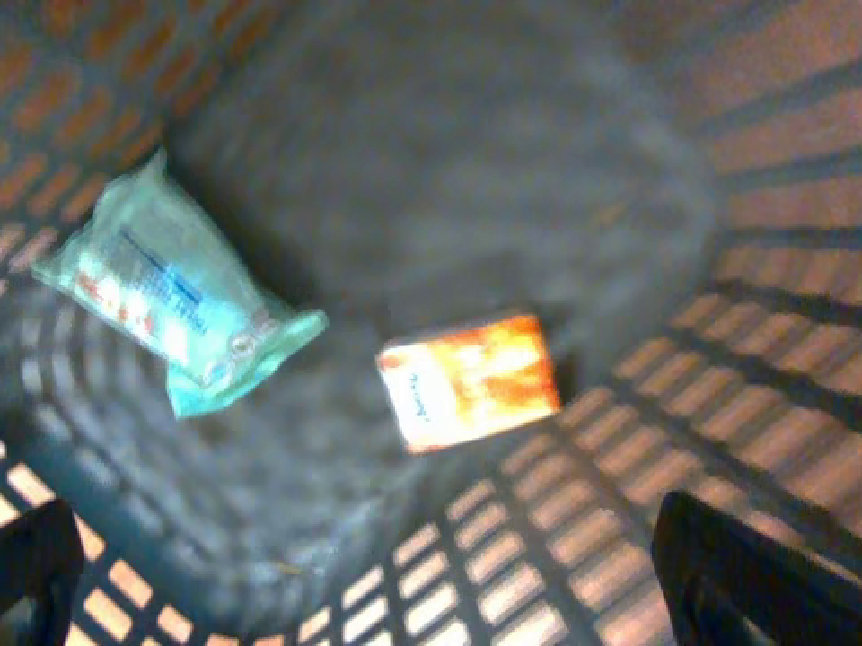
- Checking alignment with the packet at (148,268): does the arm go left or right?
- Left
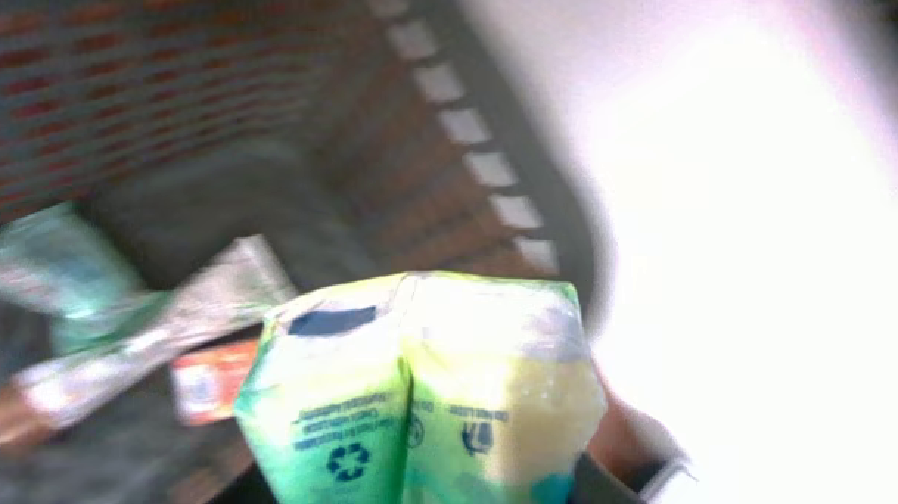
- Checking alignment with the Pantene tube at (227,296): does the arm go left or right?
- Left
